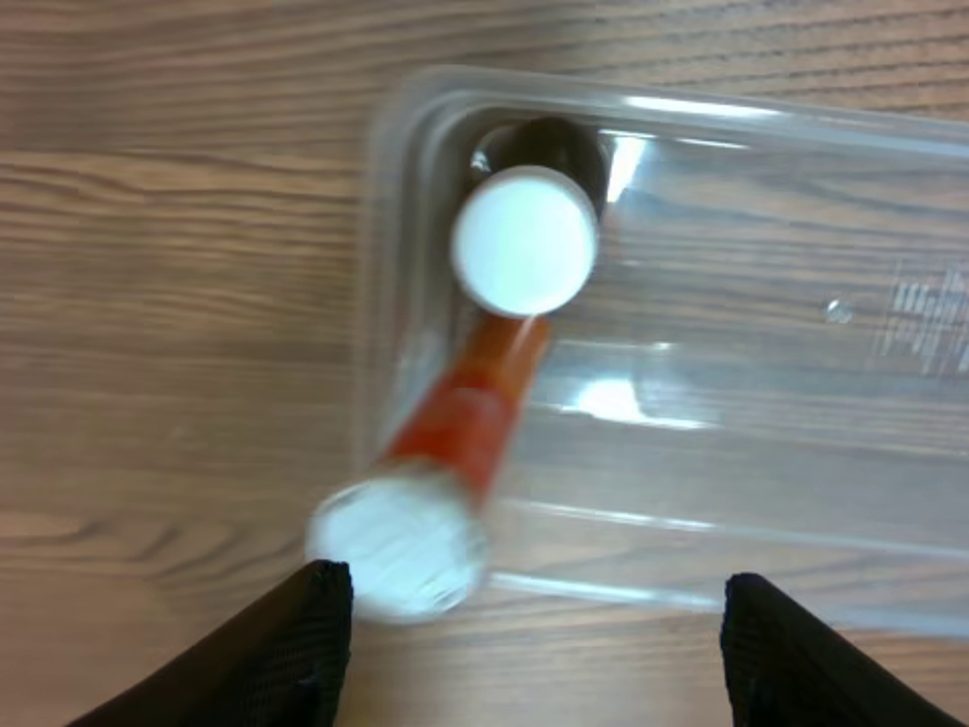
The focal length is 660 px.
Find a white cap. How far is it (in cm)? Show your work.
Position in the image: (523, 239)
Edges: (524, 166), (524, 316)
Span in pixels = 316 - 166 = 150 px
Real span: about 3.0 cm
Distance = focal length * real span / span in pixels = 660 * 3.0 / 150 = 13.2 cm
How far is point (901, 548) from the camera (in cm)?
29.2
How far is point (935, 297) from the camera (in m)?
0.251
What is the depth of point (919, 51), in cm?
22.1
